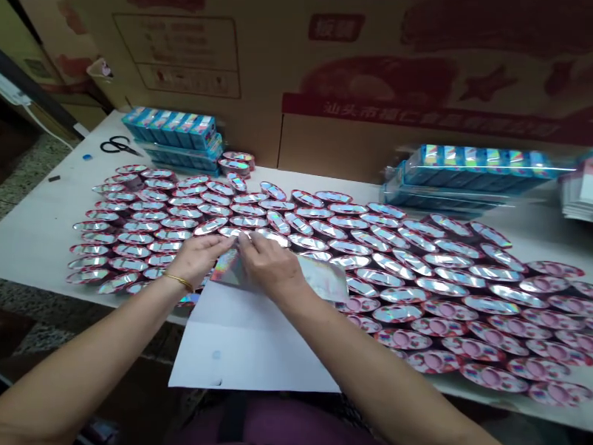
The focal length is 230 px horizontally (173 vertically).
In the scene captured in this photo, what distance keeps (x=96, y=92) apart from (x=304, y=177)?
2.662ft

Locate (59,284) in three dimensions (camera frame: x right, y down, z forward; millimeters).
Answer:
(-584, 206, 487)

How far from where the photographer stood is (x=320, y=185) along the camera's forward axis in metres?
0.681

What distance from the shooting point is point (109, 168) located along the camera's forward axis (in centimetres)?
65.1

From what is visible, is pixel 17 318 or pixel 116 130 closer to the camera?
pixel 116 130

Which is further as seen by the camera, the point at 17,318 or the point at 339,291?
the point at 17,318

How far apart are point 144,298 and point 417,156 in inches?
22.69

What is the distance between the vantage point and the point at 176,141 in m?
0.519

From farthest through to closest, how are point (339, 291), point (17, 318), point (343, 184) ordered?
point (17, 318), point (343, 184), point (339, 291)

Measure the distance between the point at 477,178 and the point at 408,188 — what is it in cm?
11.1

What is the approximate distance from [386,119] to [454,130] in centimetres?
13.4

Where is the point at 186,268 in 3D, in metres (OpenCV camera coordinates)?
(-0.133, 0.075, 0.267)

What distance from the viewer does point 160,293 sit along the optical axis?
244 millimetres

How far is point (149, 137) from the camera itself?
1.693ft

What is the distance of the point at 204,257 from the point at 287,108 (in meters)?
0.447

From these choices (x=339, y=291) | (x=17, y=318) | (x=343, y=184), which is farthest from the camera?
(x=17, y=318)

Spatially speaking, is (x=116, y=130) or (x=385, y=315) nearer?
(x=385, y=315)

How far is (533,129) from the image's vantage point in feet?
1.623

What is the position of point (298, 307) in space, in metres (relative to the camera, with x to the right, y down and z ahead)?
(0.000, 0.137, 0.295)

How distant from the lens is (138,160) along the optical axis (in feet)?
2.222

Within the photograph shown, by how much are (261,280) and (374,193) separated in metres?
0.516

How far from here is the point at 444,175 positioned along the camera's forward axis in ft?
1.668

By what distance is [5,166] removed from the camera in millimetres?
1407
